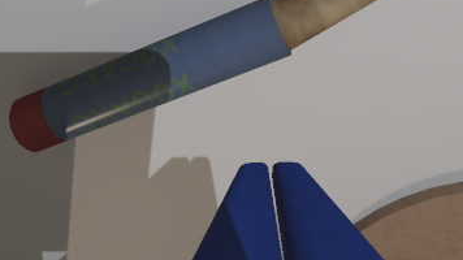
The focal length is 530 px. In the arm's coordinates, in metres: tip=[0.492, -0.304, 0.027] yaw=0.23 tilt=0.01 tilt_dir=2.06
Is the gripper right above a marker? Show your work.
Marker: at (190, 60)
Where the gripper would land: (253, 61)
Gap right in the image: about -0.015 m
Gap up in the image: about -0.001 m
Image right, in the arm's axes = (cos(yaw), sin(yaw)) = (cos(0.23), sin(0.23)) = (0.974, 0.228)
Image up, in the arm's axes = (-sin(yaw), cos(yaw)) = (-0.228, 0.974)
Move = gap right * image right + gap up * image up = -0.015 * (0.974, 0.228) + (-0.001) * (-0.228, 0.974) = (-0.014, -0.004) m
Goal = tip + move = (0.492, -0.304) + (-0.014, -0.004) = (0.478, -0.308) m
Distance to move = sqrt((-0.014)^2 + (-0.004)^2) = 0.015 m
Lined up (within 0.02 m)? 0.015 < 0.02, so yes
